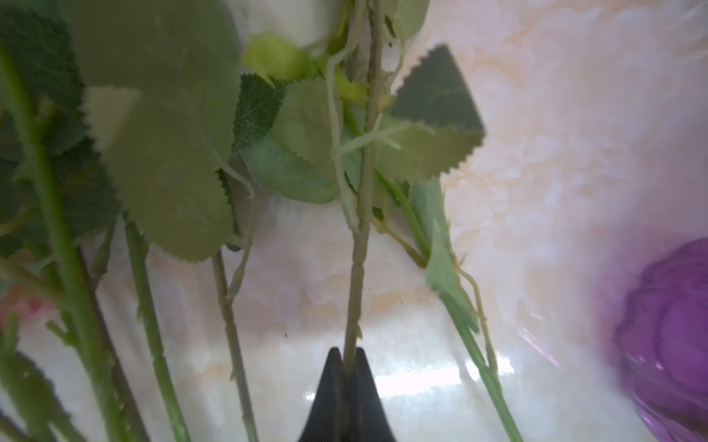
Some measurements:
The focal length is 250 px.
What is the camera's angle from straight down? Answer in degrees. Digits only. 2
